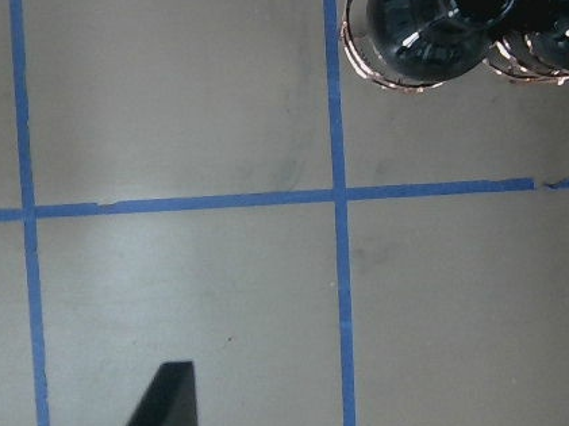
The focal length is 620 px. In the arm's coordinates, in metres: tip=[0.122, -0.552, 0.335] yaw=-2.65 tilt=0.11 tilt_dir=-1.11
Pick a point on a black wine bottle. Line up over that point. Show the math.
Black wine bottle: pixel (438, 3)
Where the gripper would land: (351, 218)
Gap right in the picture: about 0.030 m
Gap up in the picture: about 0.113 m
Picture right, in the arm's axes = (cos(yaw), sin(yaw)) = (cos(-2.65), sin(-2.65)) = (-0.882, -0.472)
Picture up, in the arm's axes = (-sin(yaw), cos(yaw)) = (0.472, -0.882)
Move = gap right * picture right + gap up * picture up = 0.030 * (-0.882, -0.472) + 0.113 * (0.472, -0.882) = (0.027, -0.114) m
Target = tip + move = (0.122, -0.552) + (0.027, -0.114) = (0.149, -0.666) m
Length of the move = sqrt(0.027^2 + (-0.114)^2) = 0.117 m
Lined up to begin with (within 0.02 m)? 0.117 >= 0.02, so no
